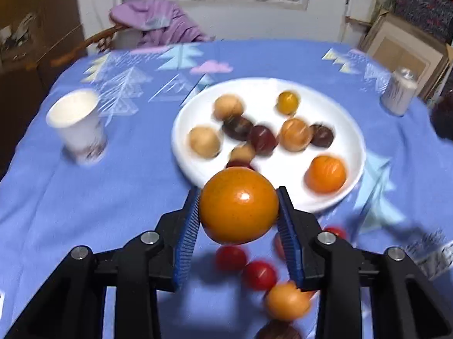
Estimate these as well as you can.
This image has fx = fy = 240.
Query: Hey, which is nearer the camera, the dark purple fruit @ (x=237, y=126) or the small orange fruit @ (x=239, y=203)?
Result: the small orange fruit
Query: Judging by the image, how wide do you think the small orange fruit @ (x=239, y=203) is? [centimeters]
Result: ~3.4 cm
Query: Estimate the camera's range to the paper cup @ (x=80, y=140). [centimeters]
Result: ~24.9 cm
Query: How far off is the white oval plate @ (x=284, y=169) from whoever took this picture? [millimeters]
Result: ~295 mm
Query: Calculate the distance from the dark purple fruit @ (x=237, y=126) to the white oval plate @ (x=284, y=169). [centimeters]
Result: ~8.2 cm
